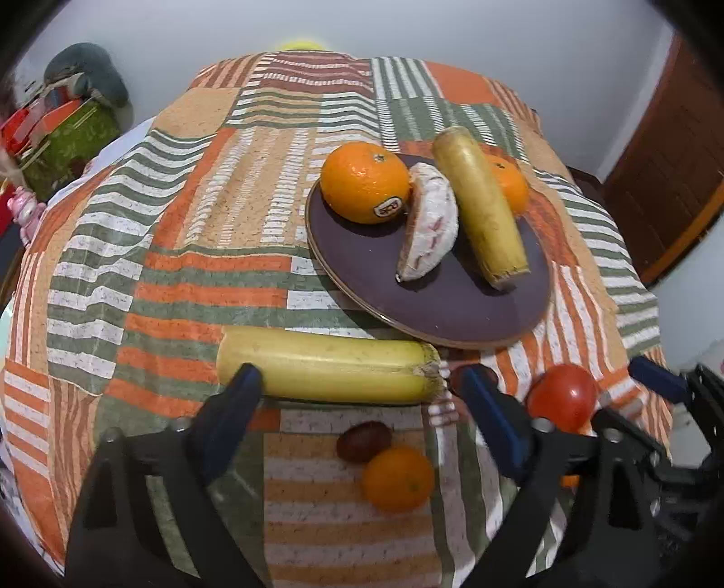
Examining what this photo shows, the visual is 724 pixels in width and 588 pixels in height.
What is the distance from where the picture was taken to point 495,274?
16.1cm

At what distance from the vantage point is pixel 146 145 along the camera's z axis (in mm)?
202

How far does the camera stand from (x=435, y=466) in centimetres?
12.2

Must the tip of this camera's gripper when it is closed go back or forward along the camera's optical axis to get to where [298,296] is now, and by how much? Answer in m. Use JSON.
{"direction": "forward", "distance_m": 0.036}

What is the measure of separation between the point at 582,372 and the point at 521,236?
131mm

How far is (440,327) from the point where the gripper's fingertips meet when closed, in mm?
49

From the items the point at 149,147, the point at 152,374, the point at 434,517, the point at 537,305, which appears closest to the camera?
the point at 434,517

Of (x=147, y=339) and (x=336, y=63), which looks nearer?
(x=147, y=339)

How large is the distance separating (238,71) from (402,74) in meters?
0.278

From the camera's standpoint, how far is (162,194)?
0.199m

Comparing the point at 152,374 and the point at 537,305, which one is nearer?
the point at 152,374

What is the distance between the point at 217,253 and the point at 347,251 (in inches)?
3.54

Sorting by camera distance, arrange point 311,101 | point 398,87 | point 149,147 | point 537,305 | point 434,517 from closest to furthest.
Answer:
point 434,517, point 537,305, point 149,147, point 311,101, point 398,87

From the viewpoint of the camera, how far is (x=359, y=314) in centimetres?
16.6

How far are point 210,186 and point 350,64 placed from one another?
0.380 meters

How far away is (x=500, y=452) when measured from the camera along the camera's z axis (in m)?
0.068

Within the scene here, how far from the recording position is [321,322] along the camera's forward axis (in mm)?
160

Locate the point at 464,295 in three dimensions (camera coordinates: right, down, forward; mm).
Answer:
(68, 2, 176)

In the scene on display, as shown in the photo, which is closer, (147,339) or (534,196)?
(147,339)

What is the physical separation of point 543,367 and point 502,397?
0.113 m

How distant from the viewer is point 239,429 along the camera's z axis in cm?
7.8

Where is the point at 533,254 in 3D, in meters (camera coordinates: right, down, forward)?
(0.142, -0.031, 0.200)

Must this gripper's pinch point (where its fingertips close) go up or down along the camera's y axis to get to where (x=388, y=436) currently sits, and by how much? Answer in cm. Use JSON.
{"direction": "down", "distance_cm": 3.7}

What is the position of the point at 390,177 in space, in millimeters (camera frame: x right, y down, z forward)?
(17, -73, 165)

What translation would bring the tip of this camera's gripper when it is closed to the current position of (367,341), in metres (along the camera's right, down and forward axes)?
(0.002, -0.011, 0.001)

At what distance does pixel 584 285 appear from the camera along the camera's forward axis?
7.95 inches
